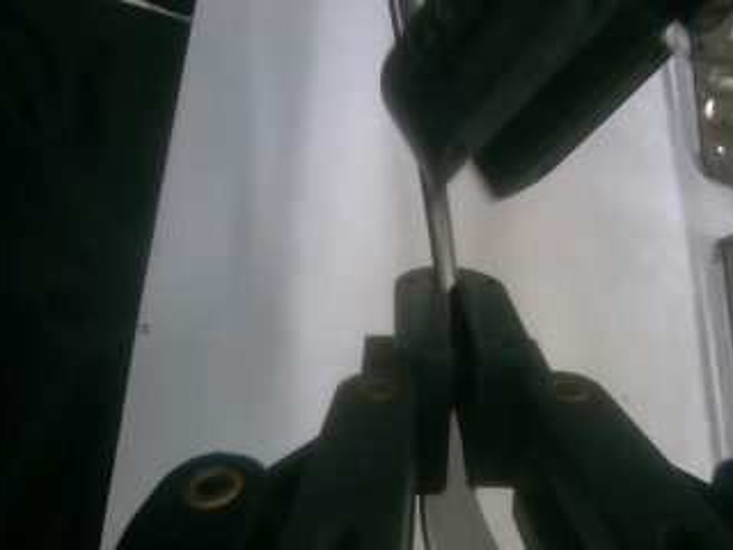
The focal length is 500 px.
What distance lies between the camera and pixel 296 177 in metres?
0.170

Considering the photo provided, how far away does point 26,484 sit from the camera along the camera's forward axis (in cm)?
13.5

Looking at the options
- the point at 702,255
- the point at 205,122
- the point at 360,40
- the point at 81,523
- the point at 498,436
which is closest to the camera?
the point at 498,436

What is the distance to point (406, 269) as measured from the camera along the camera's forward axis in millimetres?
178

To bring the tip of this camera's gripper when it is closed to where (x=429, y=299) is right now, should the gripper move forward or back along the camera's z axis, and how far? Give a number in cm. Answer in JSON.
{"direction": "back", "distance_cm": 2.0}

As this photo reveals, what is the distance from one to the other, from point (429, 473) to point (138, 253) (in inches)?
4.60

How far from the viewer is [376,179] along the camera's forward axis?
0.182 meters

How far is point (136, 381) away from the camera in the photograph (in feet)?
0.453

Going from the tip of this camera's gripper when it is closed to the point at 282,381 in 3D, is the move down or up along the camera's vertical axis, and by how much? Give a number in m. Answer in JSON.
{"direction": "down", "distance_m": 0.024}

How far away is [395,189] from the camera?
0.604 feet

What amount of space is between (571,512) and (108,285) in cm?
14.0

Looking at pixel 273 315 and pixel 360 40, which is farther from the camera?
pixel 360 40

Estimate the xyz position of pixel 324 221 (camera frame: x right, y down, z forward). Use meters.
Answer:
(-0.014, -0.018, 0.170)

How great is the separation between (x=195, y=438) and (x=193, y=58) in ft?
0.389

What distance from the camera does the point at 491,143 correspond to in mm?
95

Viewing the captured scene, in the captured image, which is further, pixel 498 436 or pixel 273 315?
pixel 273 315

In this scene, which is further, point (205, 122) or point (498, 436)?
point (205, 122)

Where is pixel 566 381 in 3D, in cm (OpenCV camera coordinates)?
(2.9, 1.5, 6.9)

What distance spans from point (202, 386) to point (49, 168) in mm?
88

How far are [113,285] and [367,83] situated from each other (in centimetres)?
11.4

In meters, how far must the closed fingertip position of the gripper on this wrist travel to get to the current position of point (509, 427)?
0.040

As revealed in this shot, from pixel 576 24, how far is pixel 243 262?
0.115m

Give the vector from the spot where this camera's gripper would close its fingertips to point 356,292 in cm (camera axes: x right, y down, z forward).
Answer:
(-2.0, -0.3, 5.7)

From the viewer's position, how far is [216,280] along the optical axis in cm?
15.2

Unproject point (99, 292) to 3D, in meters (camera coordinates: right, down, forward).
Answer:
(-0.078, 0.005, 0.150)

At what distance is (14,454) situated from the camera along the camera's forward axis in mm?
138

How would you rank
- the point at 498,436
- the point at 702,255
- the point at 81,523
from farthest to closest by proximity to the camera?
the point at 702,255
the point at 81,523
the point at 498,436
